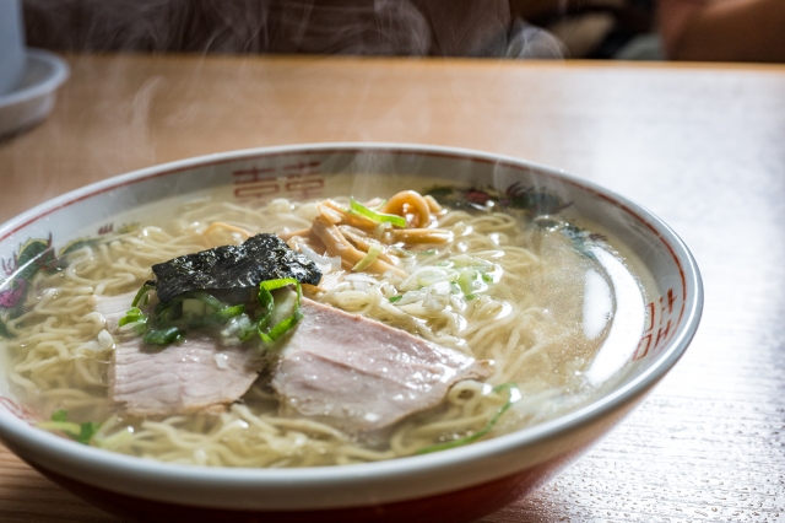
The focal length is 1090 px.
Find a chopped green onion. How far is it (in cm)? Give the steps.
Position in the image: (486, 429)
Edge pixels: (417, 453), (519, 391)
Size in the image = sqrt((519 - 417)^2 + (453 - 391)^2) = 119 px
True size: about 3.5 cm
Distance = focal length * true size / size in the image = 1090 * 3.5 / 119 = 32.1 cm
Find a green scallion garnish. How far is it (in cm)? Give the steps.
Position in the image: (70, 427)
Edge pixels: (37, 424), (95, 433)
Size in the image = sqrt((95 - 37)^2 + (433 - 424)^2) = 59 px
True size: about 1.6 cm
Distance = focal length * true size / size in the image = 1090 * 1.6 / 59 = 29.6 cm
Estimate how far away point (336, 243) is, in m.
0.404
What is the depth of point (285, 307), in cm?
34.7
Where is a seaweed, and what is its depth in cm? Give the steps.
Position in the image: (233, 268)
Edge pixels: (146, 284), (309, 259)
Size in the image = sqrt((309 - 146)^2 + (284 - 259)^2) = 165 px
True size: about 5.4 cm
Distance = focal length * true size / size in the image = 1090 * 5.4 / 165 = 35.7 cm
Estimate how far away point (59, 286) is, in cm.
39.3
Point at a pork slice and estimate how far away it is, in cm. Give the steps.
Position in the image: (363, 370)
Edge pixels: (277, 367), (486, 377)
Size in the image = sqrt((486 - 277)^2 + (377 - 367)^2) = 209 px
True size: about 6.2 cm
Distance = focal length * true size / size in the image = 1090 * 6.2 / 209 = 32.3 cm
